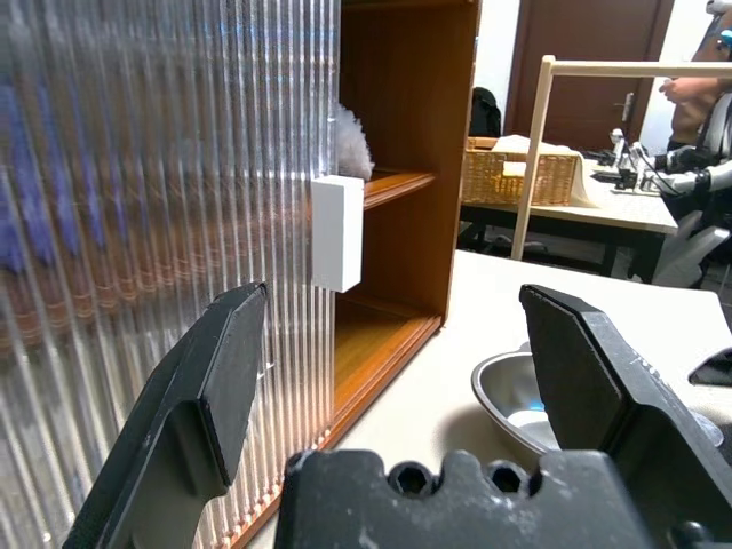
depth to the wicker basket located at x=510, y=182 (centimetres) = 110
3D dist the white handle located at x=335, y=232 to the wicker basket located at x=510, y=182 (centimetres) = 98
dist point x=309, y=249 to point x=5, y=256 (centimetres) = 13
